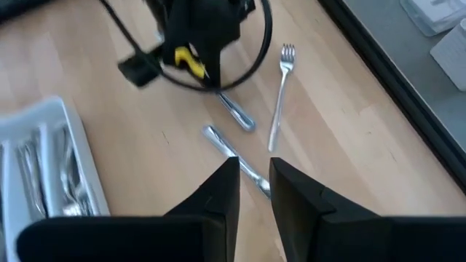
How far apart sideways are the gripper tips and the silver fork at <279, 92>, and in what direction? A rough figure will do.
0.06 metres to the right
